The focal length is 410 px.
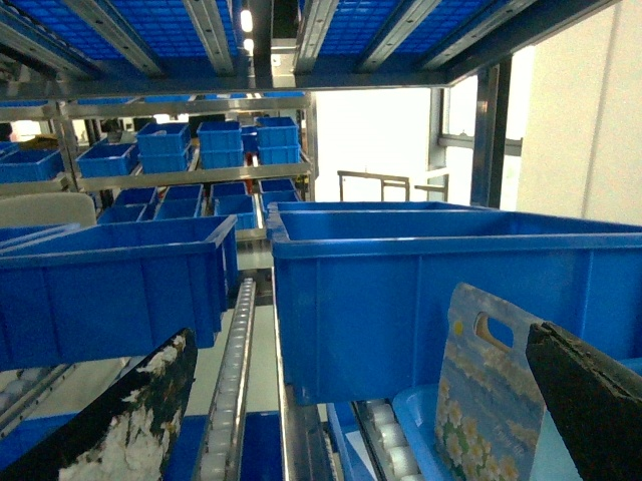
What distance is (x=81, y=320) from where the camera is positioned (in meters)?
0.584

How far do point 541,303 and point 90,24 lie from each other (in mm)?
718

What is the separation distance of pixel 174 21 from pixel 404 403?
668mm

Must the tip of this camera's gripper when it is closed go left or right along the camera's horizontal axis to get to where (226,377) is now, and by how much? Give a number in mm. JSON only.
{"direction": "left", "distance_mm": 149}

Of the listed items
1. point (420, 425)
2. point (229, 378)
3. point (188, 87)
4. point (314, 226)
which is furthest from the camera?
point (188, 87)

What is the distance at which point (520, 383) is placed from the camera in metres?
0.262

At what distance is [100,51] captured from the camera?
2.529 feet

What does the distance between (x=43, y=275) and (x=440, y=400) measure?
1.789ft

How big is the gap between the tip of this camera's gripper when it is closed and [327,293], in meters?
0.287

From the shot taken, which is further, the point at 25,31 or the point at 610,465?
the point at 25,31

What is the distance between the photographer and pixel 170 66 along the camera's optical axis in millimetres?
840

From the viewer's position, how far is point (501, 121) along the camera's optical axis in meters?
0.872

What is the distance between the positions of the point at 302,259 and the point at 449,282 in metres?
0.149

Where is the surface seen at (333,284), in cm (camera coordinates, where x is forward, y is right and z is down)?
(38.5, 0.3, 3.2)

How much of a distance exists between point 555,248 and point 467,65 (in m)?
0.599

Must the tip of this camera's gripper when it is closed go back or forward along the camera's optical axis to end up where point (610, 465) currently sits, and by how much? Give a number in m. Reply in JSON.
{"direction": "back", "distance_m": 0.024}

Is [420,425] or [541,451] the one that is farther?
[420,425]

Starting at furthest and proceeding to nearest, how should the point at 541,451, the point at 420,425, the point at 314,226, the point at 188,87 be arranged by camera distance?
the point at 188,87 > the point at 314,226 > the point at 420,425 > the point at 541,451

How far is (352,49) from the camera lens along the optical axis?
84.9cm

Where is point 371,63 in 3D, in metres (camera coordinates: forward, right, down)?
(0.862, 0.088, -0.399)

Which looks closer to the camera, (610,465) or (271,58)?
(610,465)

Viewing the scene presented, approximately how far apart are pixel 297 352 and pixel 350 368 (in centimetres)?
5.7

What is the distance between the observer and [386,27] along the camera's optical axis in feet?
2.353

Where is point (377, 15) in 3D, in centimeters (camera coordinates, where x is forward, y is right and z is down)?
(68.6, 8.0, -40.1)

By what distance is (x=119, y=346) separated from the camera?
0.604 metres

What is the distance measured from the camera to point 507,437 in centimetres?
26.8

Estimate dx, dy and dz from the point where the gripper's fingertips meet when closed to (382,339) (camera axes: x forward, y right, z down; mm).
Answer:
(306, 44, 67)
